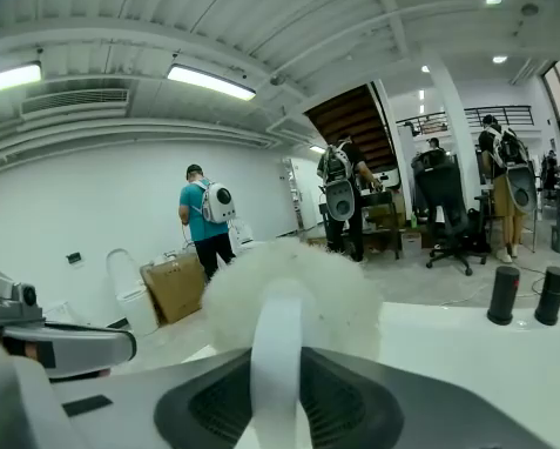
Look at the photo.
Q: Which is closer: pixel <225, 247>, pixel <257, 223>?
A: pixel <225, 247>
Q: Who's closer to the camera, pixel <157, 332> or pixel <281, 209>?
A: pixel <157, 332>
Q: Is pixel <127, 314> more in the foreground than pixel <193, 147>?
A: yes
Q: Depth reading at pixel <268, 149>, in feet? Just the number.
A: 13.6
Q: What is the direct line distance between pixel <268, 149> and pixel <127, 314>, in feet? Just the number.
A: 13.4
